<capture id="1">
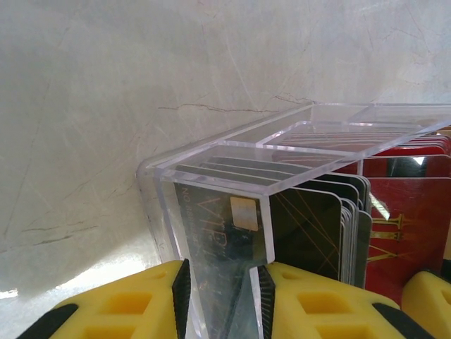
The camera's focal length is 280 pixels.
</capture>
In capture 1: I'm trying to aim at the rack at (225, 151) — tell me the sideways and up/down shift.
right 0.1 centimeters, then up 3.2 centimeters
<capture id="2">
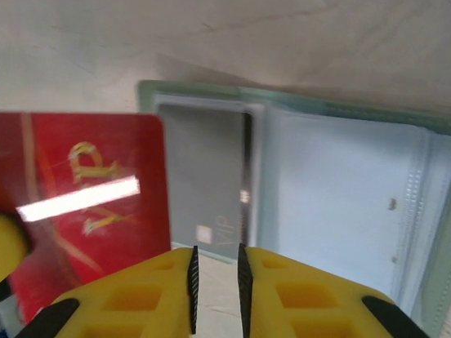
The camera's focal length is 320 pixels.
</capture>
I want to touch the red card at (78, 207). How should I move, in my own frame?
left 4.0 centimeters, then up 1.5 centimeters, then forward 0.7 centimeters
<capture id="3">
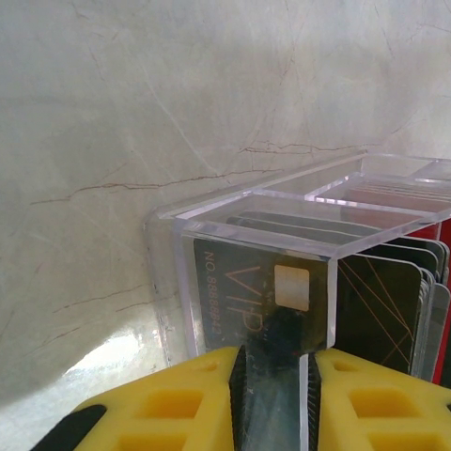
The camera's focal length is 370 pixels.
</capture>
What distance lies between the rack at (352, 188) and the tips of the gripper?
roughly 6.6 centimeters
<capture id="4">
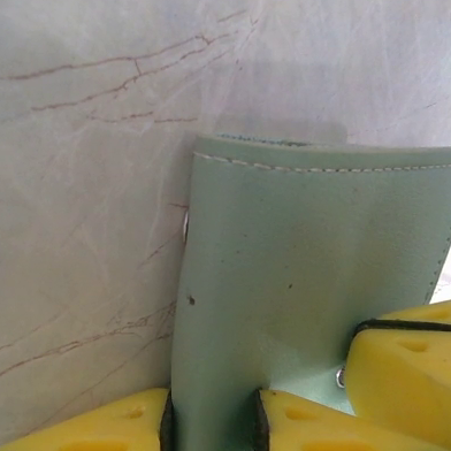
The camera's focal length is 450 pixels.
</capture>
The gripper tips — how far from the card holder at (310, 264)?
roughly 3.7 centimeters
